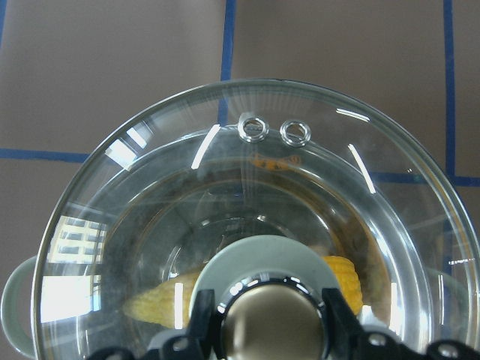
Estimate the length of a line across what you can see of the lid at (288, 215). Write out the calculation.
True size ≈ 23.3 cm
Endpoints: (50, 221), (465, 212)
Apparent size = √((465 - 50)² + (221 - 212)²) = 415 px
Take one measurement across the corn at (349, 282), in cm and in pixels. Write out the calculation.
True size ≈ 3.7 cm
Endpoints: (335, 256), (362, 305)
Apparent size = √((362 - 335)² + (305 - 256)²) = 56 px
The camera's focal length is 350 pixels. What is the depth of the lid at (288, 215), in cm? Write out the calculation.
Depth = focal length · true size / apparent size = 350 · 23.3 / 415 = 19.7 cm
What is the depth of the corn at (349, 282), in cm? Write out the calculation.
Depth = focal length · true size / apparent size = 350 · 3.7 / 56 = 23.1 cm
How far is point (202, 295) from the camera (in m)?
0.144
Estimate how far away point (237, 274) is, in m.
0.154
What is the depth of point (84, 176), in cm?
19.9
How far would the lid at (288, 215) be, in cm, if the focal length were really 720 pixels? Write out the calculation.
Depth = focal length · true size / apparent size = 720 · 23.3 / 415 = 40.4 cm
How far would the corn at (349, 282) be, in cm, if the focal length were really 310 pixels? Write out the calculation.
Depth = focal length · true size / apparent size = 310 · 3.7 / 56 = 20.5 cm
